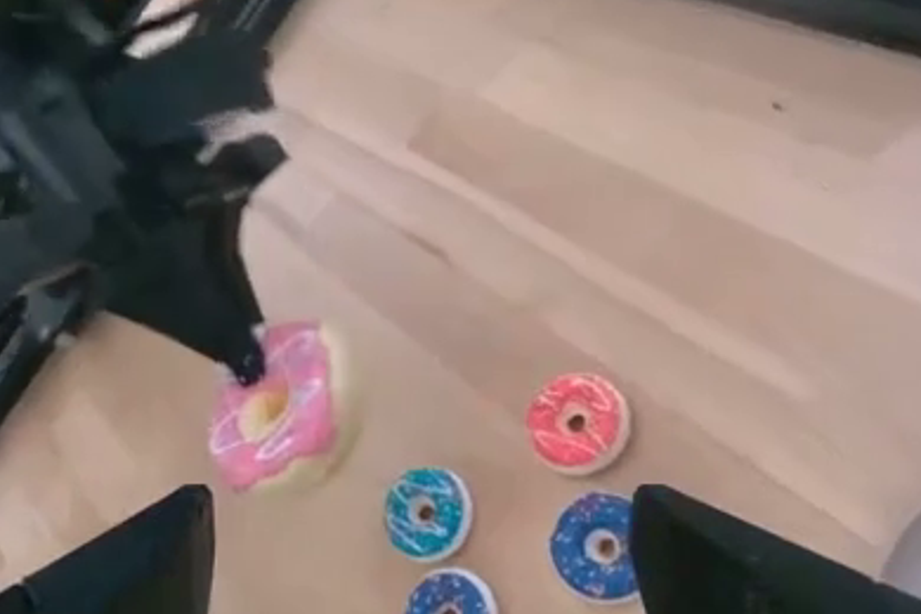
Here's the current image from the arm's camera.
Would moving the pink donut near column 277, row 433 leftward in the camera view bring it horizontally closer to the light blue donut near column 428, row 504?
no
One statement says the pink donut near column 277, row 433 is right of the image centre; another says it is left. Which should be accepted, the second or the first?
the second
